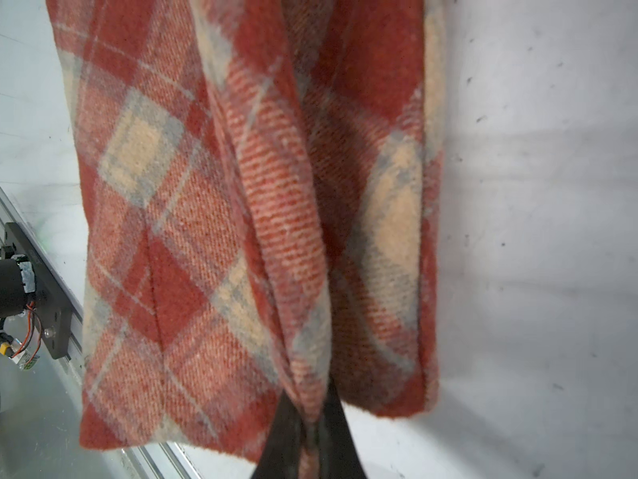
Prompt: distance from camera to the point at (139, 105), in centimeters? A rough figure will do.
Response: 12 cm

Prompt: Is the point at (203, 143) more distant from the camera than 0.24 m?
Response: No

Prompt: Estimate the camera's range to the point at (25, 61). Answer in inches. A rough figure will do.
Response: 11 in

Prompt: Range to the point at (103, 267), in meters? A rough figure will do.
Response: 0.14 m

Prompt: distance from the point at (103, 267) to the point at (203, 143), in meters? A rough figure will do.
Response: 0.09 m

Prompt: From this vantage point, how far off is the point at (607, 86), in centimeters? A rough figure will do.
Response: 7 cm

